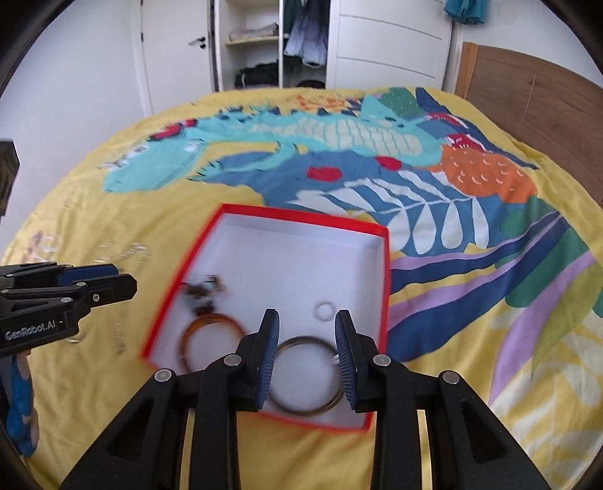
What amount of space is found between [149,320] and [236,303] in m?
0.109

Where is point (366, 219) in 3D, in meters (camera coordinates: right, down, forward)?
(0.076, -0.048, 0.290)

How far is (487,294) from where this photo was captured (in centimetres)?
21.3

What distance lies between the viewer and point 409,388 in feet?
0.199

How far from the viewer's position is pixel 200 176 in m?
0.387

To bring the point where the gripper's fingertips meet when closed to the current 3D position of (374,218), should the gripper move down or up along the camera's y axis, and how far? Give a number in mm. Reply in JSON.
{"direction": "up", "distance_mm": 87}

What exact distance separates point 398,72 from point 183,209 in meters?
1.435

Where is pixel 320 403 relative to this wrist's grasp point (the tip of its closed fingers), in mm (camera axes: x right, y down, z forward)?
(11, 88, 41)

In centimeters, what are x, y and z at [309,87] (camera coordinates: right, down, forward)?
(1.8, -133.6, 147.4)

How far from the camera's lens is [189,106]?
81.2cm

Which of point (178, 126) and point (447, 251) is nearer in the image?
point (447, 251)

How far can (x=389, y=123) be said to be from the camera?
610 millimetres

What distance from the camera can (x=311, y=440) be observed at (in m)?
0.147

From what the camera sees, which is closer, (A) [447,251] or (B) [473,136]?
(A) [447,251]

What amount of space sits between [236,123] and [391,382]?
72.2 cm

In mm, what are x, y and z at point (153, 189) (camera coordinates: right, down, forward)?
(-301, -133, 369)

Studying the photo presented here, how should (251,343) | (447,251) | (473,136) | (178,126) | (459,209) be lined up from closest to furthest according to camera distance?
(251,343) < (447,251) < (459,209) < (473,136) < (178,126)

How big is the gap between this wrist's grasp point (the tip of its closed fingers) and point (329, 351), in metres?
0.090

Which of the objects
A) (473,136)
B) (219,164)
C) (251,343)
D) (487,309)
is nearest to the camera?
(251,343)

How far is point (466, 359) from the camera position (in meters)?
0.170

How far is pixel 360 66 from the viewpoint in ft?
3.261

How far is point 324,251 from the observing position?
272 millimetres

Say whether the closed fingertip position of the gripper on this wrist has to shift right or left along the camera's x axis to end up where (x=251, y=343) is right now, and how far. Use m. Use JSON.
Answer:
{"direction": "left", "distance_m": 0.024}

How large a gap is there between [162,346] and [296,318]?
14.1 cm

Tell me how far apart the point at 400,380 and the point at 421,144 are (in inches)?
23.25

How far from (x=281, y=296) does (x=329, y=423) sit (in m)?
0.134

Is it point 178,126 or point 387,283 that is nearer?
point 387,283
